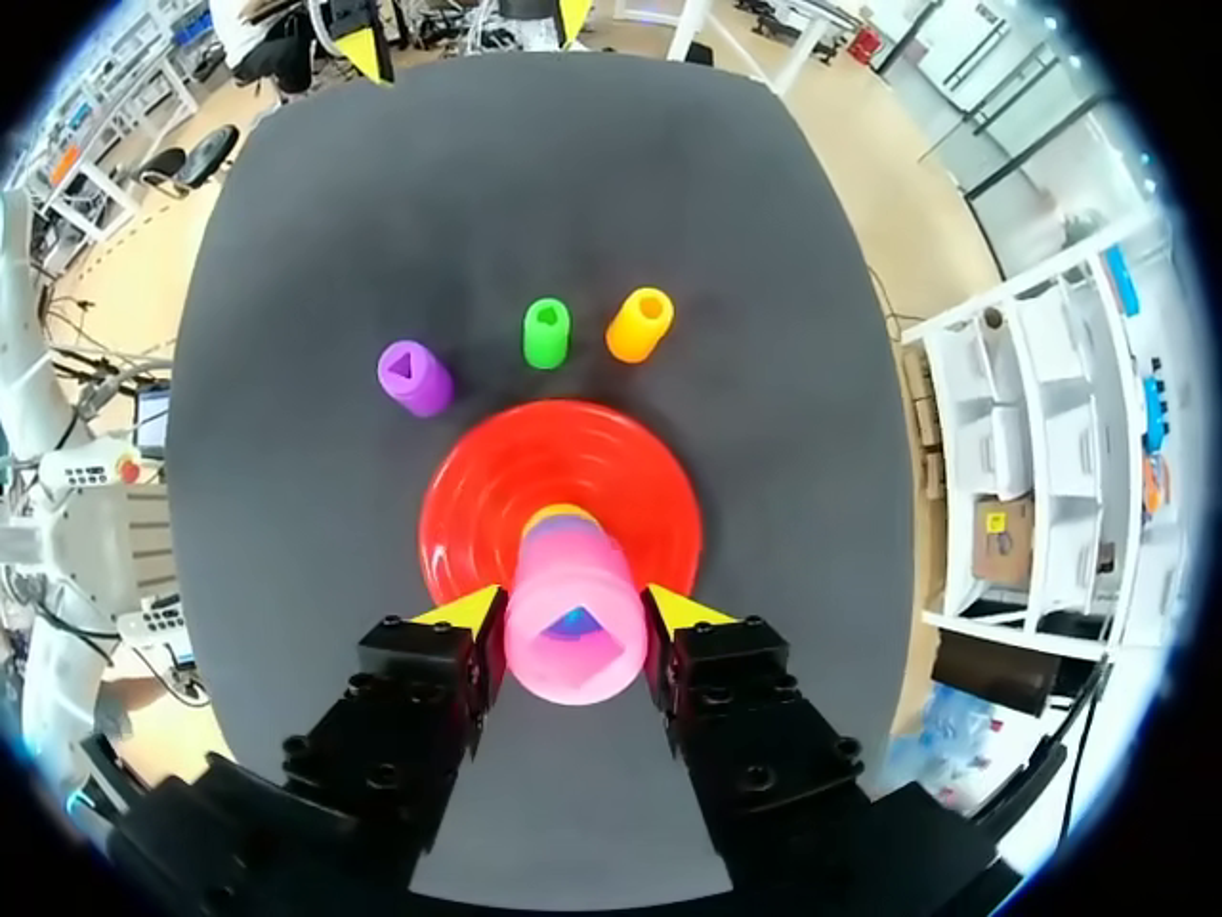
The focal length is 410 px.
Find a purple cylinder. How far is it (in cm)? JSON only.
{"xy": [413, 377], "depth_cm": 19.3}
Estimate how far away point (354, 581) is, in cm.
22.7
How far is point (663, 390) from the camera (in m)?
0.262
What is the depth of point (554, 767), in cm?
22.6
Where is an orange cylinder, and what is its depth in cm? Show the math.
Location: (642, 319)
Opposite edges: (618, 310), (660, 338)
Size in the image = √((660 − 618)² + (338 − 310)²) = 50 px
Physical size ≈ 2.8 cm
Distance from the camera = focal length × physical size ÷ size in the image = 410 × 2.8 ÷ 50 = 23.0 cm
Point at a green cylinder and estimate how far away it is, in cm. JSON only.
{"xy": [545, 325], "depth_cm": 20.4}
